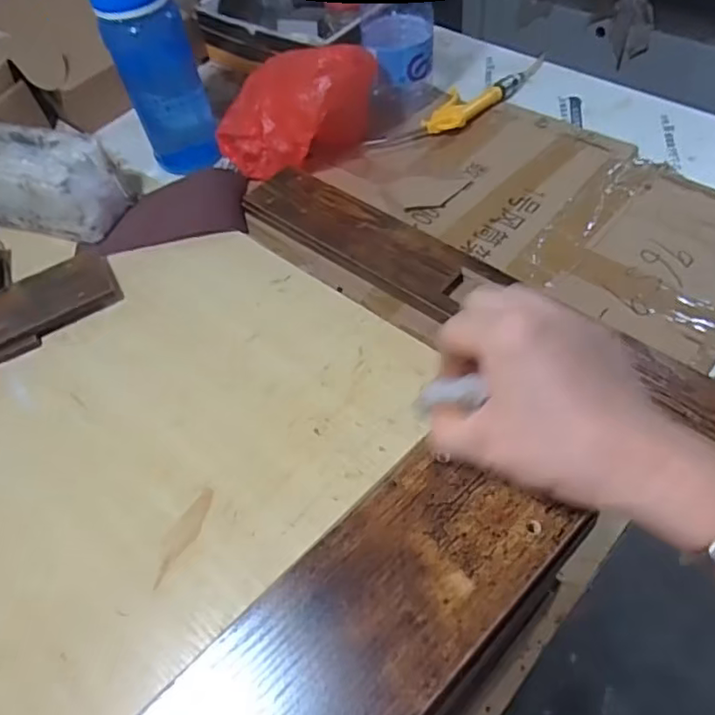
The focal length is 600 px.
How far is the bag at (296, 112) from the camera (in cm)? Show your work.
Edge pixels: (220, 120), (369, 120)
Physical size ≈ 20.2 cm
Size in the image = 369 - 220 = 149 px
Distance from the camera = focal length · physical size / size in the image = 600 · 20.2 / 149 = 81.3 cm
